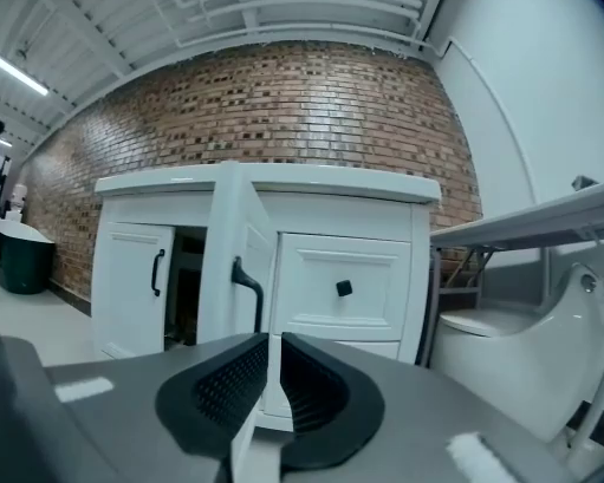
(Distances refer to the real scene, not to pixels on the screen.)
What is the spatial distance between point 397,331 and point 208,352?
399 millimetres

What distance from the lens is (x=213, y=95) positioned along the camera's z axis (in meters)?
0.981

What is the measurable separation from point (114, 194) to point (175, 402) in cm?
68.2

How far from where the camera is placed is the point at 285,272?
0.360 meters

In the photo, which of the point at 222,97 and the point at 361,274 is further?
the point at 222,97

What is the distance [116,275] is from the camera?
0.354 meters

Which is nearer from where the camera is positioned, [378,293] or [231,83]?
[378,293]

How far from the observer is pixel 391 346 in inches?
13.35

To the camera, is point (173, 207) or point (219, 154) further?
point (219, 154)

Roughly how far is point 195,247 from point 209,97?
1.265 metres

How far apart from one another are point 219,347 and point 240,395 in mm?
28

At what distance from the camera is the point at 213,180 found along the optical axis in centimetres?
35.4

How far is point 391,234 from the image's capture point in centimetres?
37.4

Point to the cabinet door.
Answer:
(239, 242)

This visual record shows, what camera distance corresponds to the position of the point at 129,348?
12.92 inches

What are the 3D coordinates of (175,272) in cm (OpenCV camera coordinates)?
(-32.7, 8.0, 39.1)

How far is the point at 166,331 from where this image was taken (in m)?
0.355

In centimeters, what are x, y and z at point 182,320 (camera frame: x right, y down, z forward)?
(-31.1, 21.2, 38.3)
